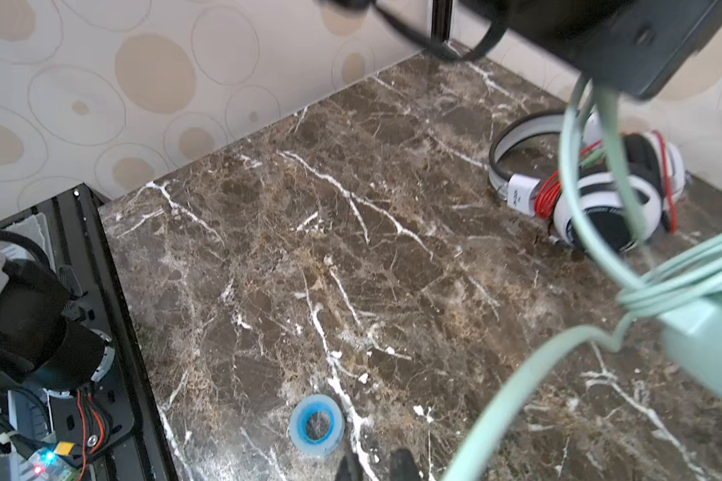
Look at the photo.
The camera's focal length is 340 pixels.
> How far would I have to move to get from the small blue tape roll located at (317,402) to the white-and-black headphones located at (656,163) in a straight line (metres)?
Just about 0.414 m.
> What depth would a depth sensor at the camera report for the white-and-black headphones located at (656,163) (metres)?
Its depth is about 0.349 m.
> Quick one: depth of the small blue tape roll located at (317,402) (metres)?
Around 0.322 m.
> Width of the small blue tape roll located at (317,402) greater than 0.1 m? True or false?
false
